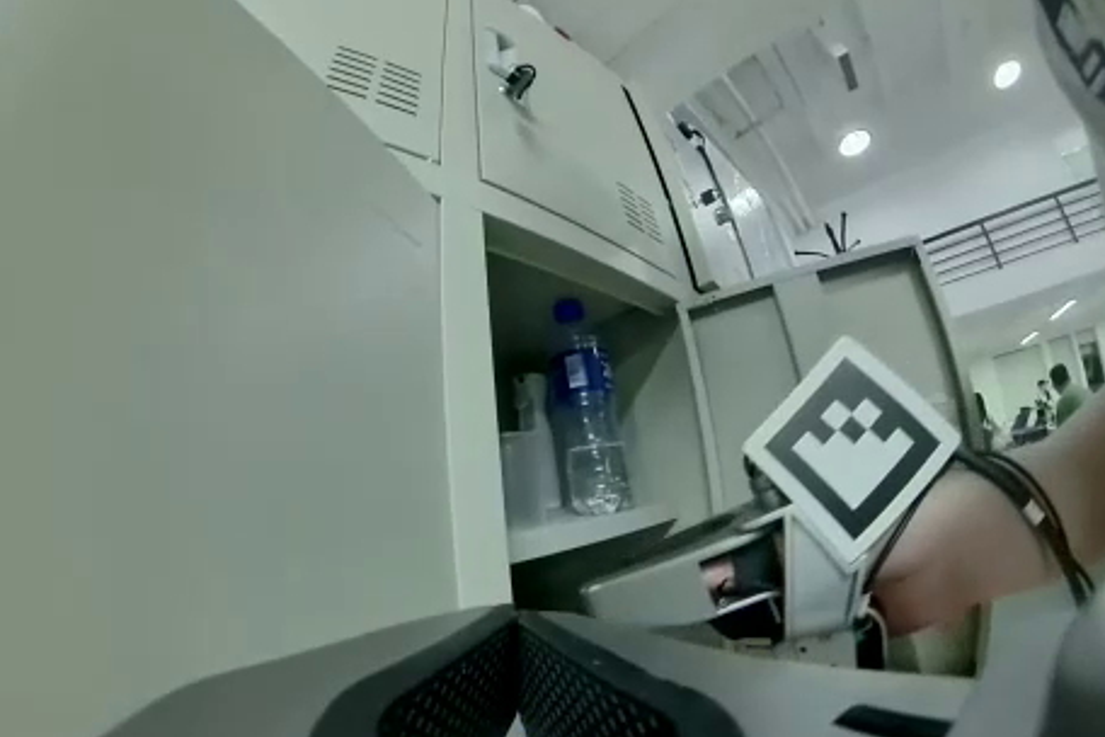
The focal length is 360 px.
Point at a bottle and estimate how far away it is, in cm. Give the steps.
Position in the image: (592, 449)
Endpoints: (553, 411), (613, 402)
Size in the image = √((613 - 553)² + (411 - 402)²) = 61 px
True size ≈ 6.2 cm
Depth = focal length × true size / size in the image = 360 × 6.2 / 61 = 36.6 cm
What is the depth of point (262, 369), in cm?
9.1
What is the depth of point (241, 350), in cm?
8.5
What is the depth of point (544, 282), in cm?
36.2
